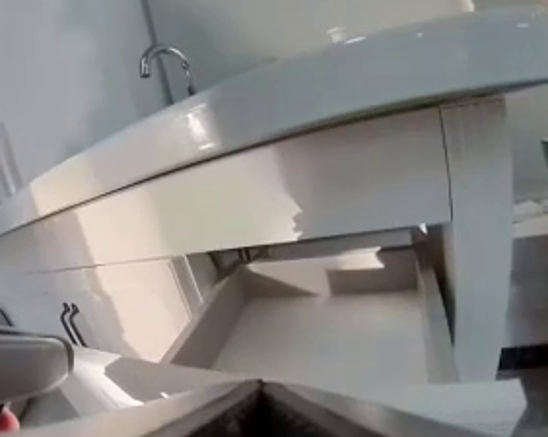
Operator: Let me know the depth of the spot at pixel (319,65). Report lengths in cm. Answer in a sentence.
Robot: The estimated depth of the spot at pixel (319,65) from the camera is 16.8 cm.
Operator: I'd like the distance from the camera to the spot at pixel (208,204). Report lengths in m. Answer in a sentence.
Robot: In camera coordinates, the spot at pixel (208,204) has a depth of 0.268 m.
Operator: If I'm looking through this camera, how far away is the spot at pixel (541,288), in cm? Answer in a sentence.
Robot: From the lens, the spot at pixel (541,288) is about 54.8 cm away.
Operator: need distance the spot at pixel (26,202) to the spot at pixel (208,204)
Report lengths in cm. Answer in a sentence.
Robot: As the crow flies, the spot at pixel (26,202) to the spot at pixel (208,204) is 28.9 cm.
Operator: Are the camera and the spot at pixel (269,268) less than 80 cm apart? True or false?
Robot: true
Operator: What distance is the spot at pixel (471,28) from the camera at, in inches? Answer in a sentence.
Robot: The spot at pixel (471,28) lies at roughly 5.2 in from the camera.
